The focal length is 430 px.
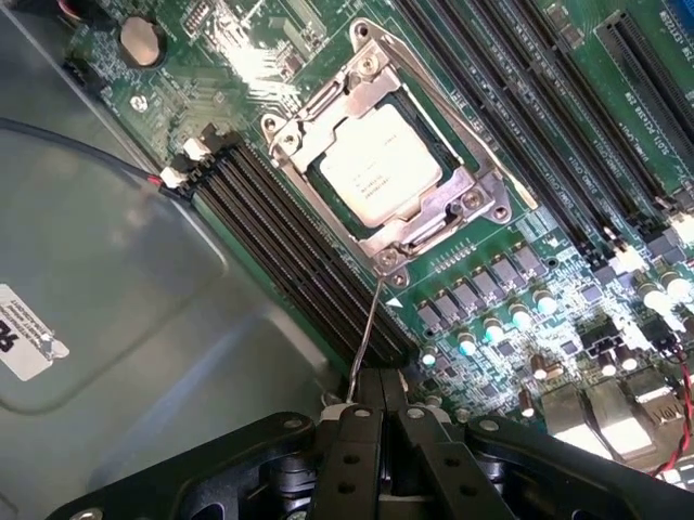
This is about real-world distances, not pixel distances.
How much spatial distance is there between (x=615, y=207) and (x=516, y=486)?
4.89 inches

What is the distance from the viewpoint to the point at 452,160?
17.8 centimetres

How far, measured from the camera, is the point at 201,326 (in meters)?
0.189

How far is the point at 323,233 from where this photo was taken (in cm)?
21.1

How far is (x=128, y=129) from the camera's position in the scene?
218 millimetres

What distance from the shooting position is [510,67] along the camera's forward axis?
160mm

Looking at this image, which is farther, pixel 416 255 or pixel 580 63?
pixel 416 255

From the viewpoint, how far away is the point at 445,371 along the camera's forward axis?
0.222 m

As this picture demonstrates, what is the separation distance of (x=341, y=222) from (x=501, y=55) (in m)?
0.094

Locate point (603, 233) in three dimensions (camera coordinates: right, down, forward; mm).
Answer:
(103, -13, 170)

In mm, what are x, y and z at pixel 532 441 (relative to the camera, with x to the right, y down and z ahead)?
(42, 40, 95)

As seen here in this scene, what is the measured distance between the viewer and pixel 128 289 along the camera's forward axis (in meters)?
0.170

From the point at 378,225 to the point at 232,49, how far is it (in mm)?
102

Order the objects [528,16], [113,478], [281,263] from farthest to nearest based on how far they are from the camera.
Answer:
1. [281,263]
2. [528,16]
3. [113,478]

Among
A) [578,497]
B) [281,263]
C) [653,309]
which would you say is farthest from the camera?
[281,263]

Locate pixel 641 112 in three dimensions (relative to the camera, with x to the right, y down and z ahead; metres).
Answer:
(0.110, -0.057, 0.158)

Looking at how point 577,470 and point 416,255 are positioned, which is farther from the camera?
point 416,255

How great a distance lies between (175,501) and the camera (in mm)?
74

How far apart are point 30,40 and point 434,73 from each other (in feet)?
0.632

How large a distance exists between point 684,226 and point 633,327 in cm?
5.5

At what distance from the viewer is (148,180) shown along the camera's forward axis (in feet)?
0.688

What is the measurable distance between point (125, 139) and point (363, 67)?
0.129 metres
